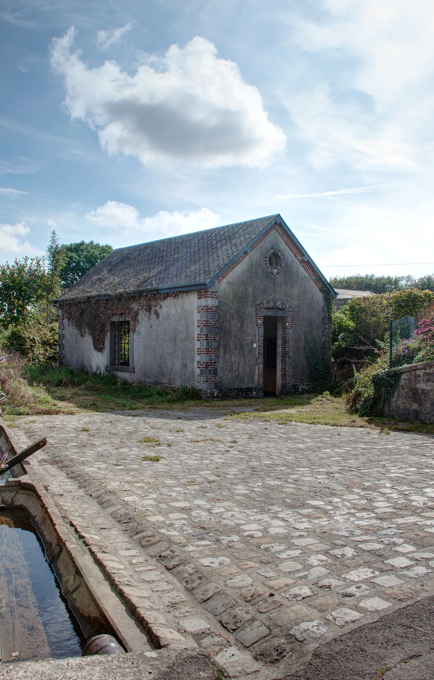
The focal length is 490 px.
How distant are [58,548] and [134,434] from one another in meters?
5.29

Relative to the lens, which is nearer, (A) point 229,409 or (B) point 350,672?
(B) point 350,672

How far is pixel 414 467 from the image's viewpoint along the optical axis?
22.4 feet

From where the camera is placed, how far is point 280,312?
16.5m

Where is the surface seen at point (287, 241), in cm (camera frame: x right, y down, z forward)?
(238, -334, 1675)

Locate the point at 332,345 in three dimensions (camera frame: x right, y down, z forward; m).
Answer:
(4.43, 0.22, 19.02)

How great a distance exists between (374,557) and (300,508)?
1.29 m

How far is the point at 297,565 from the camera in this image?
3.63 metres

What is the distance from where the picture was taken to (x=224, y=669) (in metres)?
2.51

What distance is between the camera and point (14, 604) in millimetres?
3736

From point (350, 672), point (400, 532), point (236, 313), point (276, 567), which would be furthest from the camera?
point (236, 313)

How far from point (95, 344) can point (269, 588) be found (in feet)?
55.8

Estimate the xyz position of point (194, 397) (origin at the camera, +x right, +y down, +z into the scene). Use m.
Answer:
(-0.68, 1.72, 14.68)

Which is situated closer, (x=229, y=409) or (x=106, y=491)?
(x=106, y=491)

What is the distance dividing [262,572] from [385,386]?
9.07 metres

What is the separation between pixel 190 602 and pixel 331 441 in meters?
6.12

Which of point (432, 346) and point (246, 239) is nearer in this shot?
point (432, 346)

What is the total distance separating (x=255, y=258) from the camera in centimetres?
1570

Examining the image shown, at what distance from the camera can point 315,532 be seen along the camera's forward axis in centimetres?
427

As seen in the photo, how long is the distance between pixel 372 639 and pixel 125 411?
10.7 meters

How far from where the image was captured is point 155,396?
15.2m

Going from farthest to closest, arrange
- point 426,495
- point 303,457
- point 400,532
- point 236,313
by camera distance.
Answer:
point 236,313, point 303,457, point 426,495, point 400,532

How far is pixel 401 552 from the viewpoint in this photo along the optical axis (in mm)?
3820
